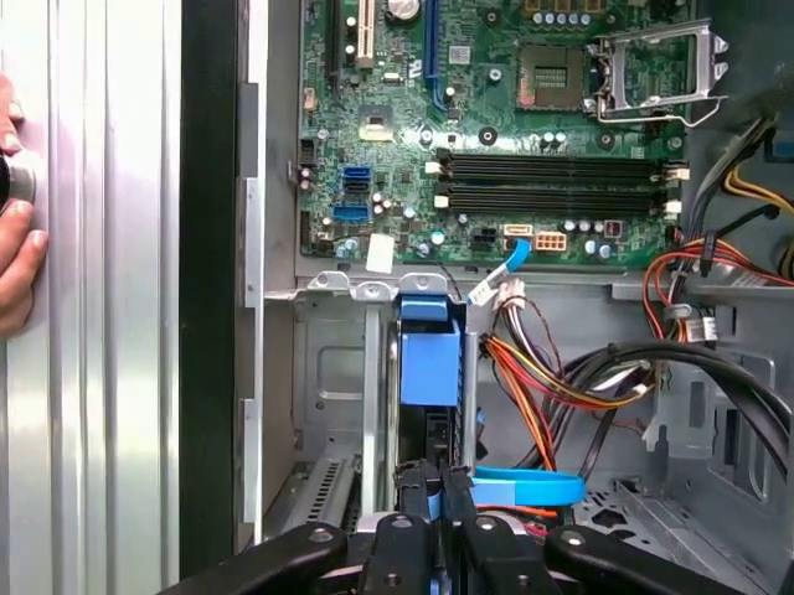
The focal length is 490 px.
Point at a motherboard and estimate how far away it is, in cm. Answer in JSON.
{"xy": [455, 141], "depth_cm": 31.6}
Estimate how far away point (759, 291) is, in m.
0.24
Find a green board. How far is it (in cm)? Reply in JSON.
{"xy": [475, 46], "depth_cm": 31.3}
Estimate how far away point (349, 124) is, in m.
0.32
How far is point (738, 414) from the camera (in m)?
0.32
